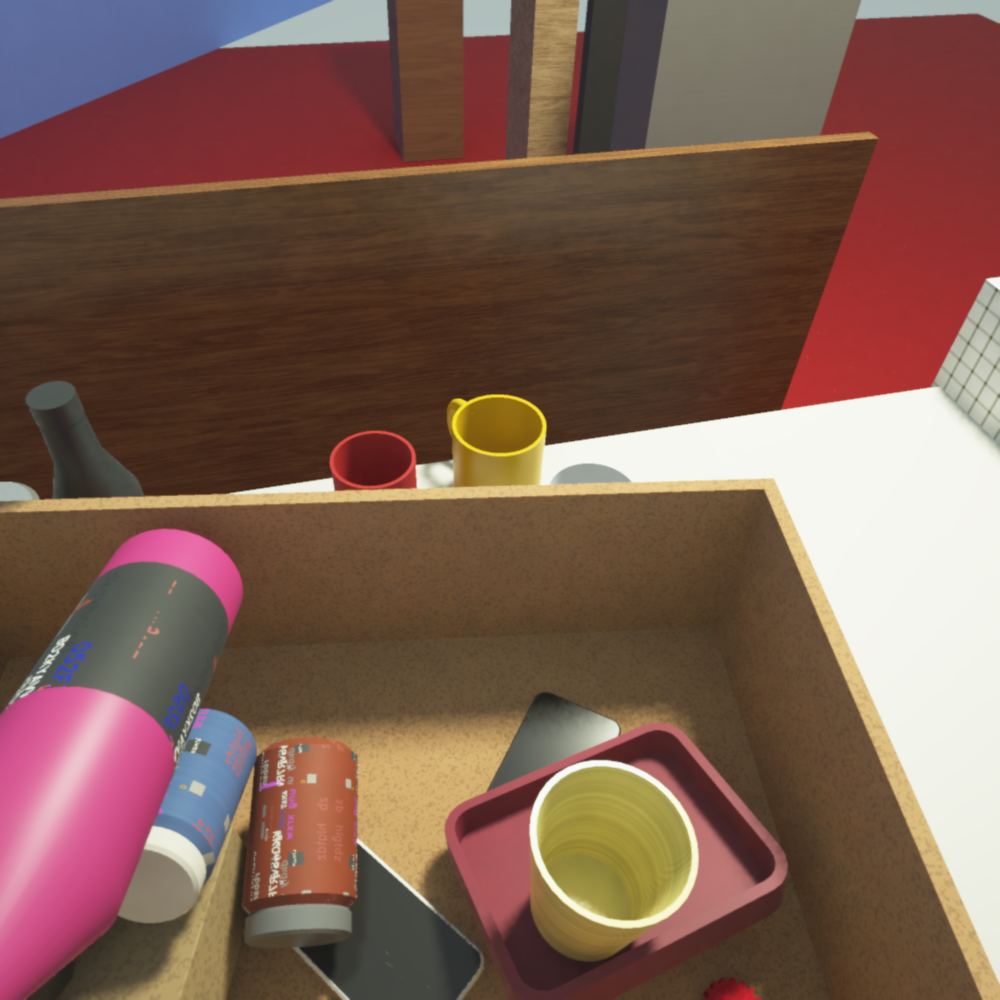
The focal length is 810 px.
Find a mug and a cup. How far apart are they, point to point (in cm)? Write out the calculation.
Mug: pixel (498, 435), depth ≈ 80.5 cm
Cup: pixel (607, 858), depth ≈ 50.9 cm
Difference across the image ≈ 29.6 cm
Depth difference = 80.5 - 50.9 = 29.6 cm
Distance = √(difference across the image² + depth difference²) = √(29.6² + 29.6²) = 41.9 cm
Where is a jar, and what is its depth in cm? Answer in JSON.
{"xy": [192, 819], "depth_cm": 43.6}
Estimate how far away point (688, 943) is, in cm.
46.4
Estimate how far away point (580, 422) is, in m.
1.232
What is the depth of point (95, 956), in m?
0.448
